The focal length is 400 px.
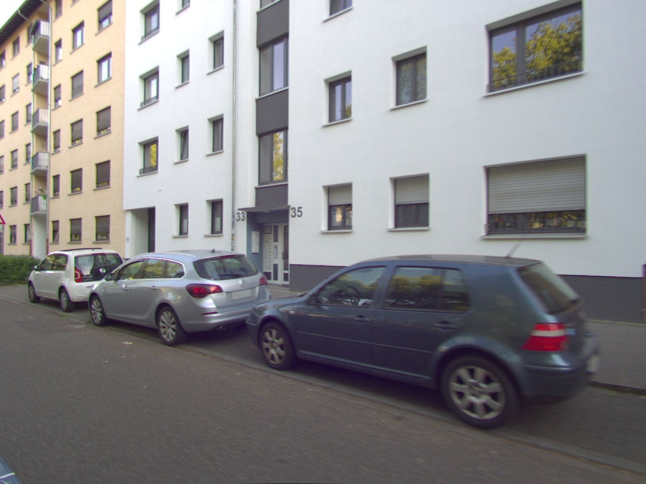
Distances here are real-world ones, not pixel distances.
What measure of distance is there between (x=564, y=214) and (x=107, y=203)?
1921 centimetres

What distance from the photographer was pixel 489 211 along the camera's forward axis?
9045mm

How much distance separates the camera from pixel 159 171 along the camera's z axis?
16492 mm

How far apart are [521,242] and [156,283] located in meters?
7.05

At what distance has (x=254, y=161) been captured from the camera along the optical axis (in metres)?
13.6

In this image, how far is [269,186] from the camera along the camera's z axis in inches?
516

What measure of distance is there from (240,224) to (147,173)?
6.87m

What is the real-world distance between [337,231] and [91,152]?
54.6ft

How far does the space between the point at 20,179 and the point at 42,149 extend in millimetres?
3220

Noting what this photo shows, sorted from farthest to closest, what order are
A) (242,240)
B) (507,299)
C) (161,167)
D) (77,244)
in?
(77,244)
(161,167)
(242,240)
(507,299)

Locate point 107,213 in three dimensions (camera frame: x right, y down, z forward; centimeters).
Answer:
(-1081, -138, 1945)

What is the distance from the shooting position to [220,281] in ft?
20.4

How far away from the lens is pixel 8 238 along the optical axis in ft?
93.2

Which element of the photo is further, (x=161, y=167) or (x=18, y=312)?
(x=161, y=167)

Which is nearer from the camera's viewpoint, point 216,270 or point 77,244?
point 216,270

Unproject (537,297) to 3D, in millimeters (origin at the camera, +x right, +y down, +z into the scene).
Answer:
(1757, 443, 3458)

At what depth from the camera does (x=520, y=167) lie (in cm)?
871

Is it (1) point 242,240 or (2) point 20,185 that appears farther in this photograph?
(2) point 20,185

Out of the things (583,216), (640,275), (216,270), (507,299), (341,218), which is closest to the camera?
(507,299)

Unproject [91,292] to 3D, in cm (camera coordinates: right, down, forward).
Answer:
(-473, 100, 792)

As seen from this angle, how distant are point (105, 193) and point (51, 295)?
1134cm

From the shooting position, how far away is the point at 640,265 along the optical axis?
7329mm

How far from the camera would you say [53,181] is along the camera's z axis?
23.9 metres
